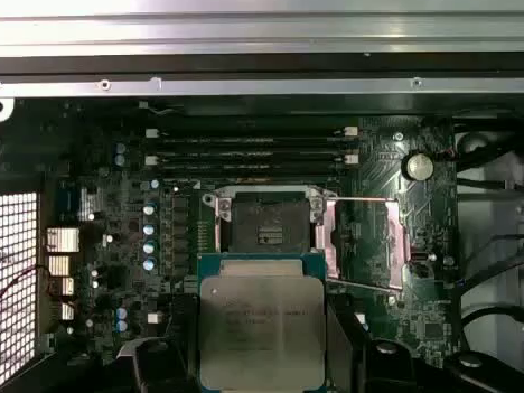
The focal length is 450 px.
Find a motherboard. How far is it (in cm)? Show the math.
Position in the image: (161, 190)
Opposite edges: (48, 235), (457, 239)
Size in pixels = sqrt((457 - 48)**2 + (239 - 235)**2) = 409 px
True size ~ 30.1 cm
Distance = focal length * true size / size in pixels = 450 * 30.1 / 409 = 33.1 cm
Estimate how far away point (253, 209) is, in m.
0.337
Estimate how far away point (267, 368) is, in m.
0.150
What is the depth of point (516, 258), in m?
0.272
